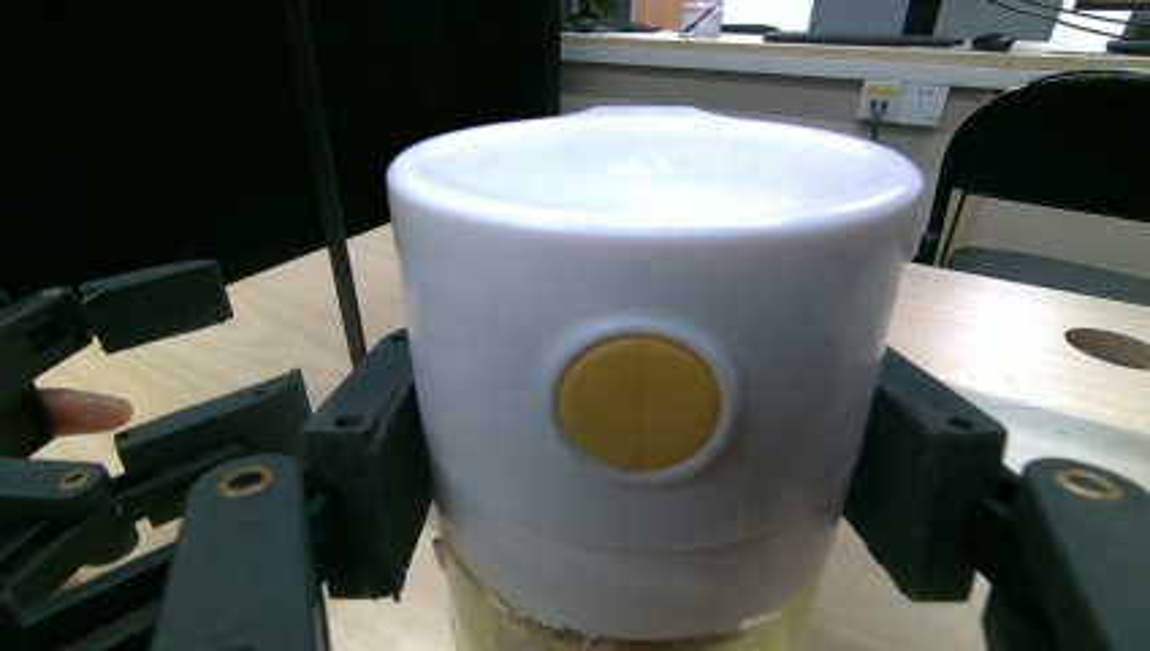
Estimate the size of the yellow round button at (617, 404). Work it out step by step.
True span ~ 1.6 cm
Endpoints: (557, 404), (720, 404)
Apparent span = 720 - 557 = 163 px
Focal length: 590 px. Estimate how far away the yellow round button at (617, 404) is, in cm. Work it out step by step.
Distance = focal length * true span / apparent span = 590 * 1.6 / 163 = 5.8 cm
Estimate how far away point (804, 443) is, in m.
0.062
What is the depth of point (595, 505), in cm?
6.2
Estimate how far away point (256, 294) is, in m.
0.420
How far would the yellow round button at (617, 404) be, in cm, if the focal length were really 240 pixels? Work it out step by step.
Distance = focal length * true span / apparent span = 240 * 1.6 / 163 = 2.4 cm
